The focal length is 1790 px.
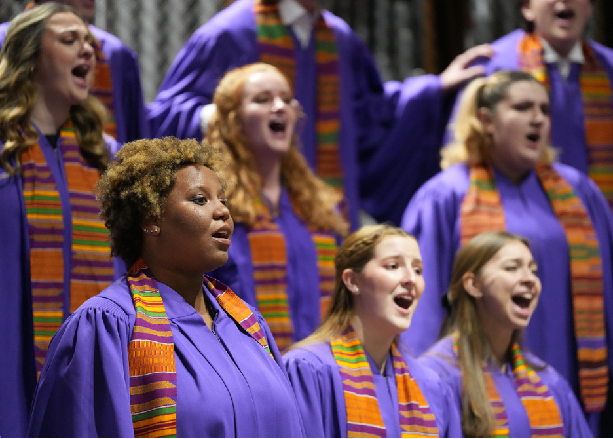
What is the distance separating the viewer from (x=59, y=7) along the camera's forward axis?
6.81m

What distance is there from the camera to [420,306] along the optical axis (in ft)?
26.3

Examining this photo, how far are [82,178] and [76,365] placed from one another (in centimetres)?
263

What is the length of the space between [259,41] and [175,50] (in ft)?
5.94

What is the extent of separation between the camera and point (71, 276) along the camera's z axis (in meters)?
6.39

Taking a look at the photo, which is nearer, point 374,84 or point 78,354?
point 78,354

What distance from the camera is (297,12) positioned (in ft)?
30.1

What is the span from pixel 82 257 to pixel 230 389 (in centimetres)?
225

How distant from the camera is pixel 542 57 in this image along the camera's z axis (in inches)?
377

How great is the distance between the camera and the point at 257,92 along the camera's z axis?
7852 millimetres

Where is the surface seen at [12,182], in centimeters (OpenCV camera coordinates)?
(-102, -13, 621)

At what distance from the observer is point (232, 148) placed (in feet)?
25.9

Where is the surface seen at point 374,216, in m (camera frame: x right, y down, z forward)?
(0.38, -0.02, 10.09)

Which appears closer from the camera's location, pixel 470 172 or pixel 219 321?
pixel 219 321

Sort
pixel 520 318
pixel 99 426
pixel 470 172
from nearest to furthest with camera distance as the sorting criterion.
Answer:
pixel 99 426, pixel 520 318, pixel 470 172

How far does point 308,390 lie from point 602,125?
13.7ft

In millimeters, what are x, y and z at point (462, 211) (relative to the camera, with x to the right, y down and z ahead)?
(723, -38, 8336)

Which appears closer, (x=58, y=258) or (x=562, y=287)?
(x=58, y=258)

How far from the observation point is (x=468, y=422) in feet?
21.8

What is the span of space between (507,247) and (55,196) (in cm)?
198

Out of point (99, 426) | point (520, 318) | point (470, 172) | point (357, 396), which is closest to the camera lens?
point (99, 426)

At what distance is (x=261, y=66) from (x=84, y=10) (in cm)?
83

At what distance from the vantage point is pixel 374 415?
6008mm
